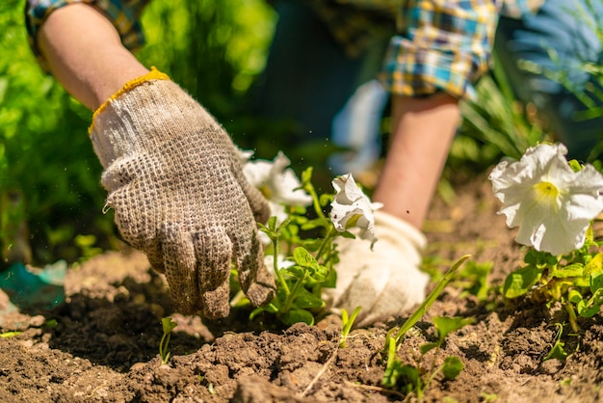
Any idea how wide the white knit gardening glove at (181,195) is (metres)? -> About 0.096 metres.
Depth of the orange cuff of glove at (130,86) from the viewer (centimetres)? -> About 65.4 centimetres.
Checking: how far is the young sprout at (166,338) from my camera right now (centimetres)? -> About 71.0 centimetres.
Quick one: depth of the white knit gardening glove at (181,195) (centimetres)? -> About 64.6 centimetres.
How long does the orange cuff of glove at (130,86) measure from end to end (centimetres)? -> About 6.7 centimetres.
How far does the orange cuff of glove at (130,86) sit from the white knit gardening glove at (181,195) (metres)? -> About 0.087 metres.
